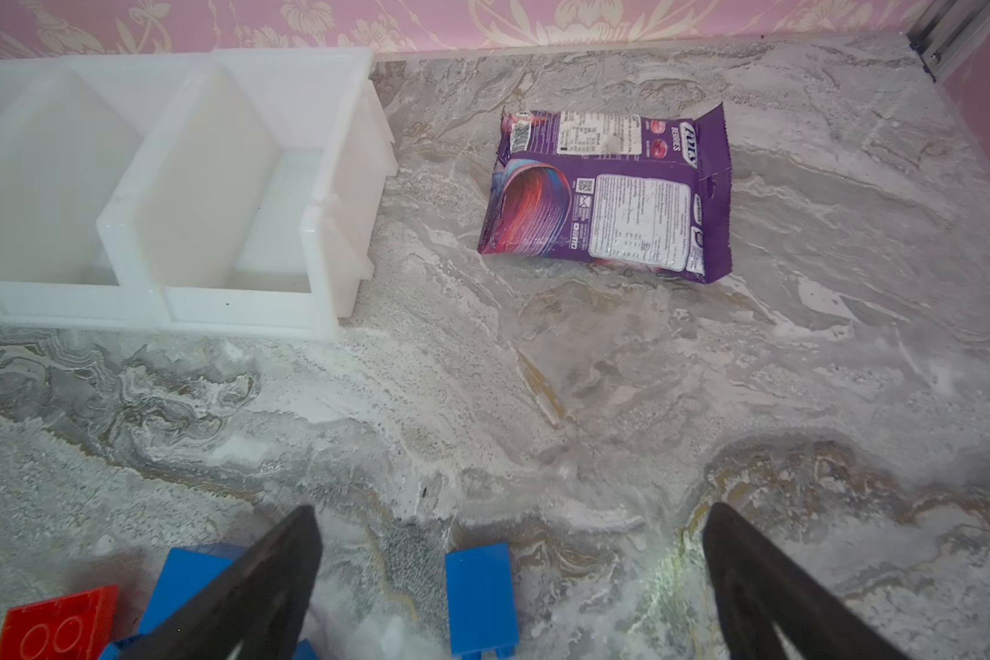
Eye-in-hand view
Question: To keep the purple snack packet at 611,187 from colliding with the red lego at 54,629, which sideways direction in the image should it not be moved, left or right?
1. right
2. left
Answer: 2

Question: A caption banner slides in from one edge of the photo. From which edge, bottom or top, must it come to cover the red lego at 54,629 before the purple snack packet at 611,187?
1. top
2. bottom
Answer: 2

Question: Taking the top-left corner as the origin, which would have the minimum y pixel coordinate, the red lego at 54,629 or the purple snack packet at 611,187?
1. the red lego
2. the purple snack packet
Answer: 2

Question: If the red lego at 54,629 is nudged a bit to the left in the camera view, does the horizontal gap between it and the blue lego at 479,579 shrink?
1. yes
2. no
Answer: 2

